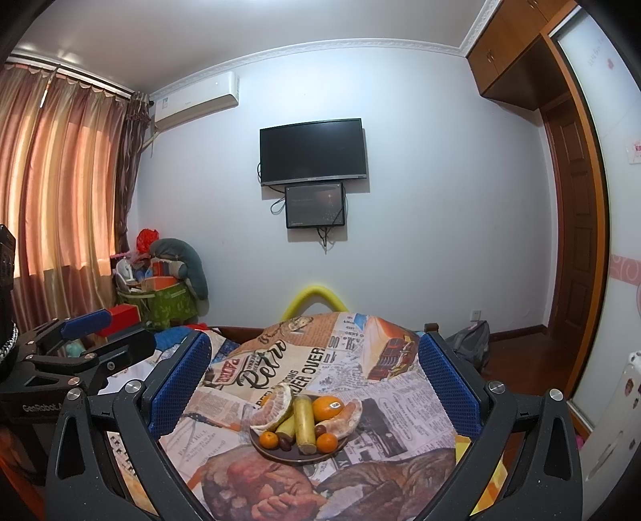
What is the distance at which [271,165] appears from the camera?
1.595m

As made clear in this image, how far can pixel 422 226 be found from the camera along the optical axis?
158.5cm

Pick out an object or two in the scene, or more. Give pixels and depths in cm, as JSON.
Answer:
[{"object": "dark round plate", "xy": [280, 455], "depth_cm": 33.1}, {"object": "small banana", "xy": [285, 426], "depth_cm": 37.7}, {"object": "newspaper-print cloth", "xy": [400, 404], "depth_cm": 45.6}]

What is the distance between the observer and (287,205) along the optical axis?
1.617 meters

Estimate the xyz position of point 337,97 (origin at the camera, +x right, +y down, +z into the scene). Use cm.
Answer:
(18.1, -123.8, 152.1)

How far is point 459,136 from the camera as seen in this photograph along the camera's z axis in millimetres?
1429

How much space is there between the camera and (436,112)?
4.679 feet

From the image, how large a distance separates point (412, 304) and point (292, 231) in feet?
3.291

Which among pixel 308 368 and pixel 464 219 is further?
pixel 464 219

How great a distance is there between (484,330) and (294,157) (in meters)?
1.759

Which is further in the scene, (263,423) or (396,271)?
(396,271)

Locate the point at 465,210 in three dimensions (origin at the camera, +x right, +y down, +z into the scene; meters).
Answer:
(1.095, -0.399, 1.516)

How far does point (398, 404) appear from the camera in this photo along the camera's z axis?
1.500ft

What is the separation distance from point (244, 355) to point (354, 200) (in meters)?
1.272

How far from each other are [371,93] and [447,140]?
65.8cm

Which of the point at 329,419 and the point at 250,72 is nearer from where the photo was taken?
the point at 329,419

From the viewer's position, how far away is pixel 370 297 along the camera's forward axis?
171.3cm

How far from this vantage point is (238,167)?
170.9 cm
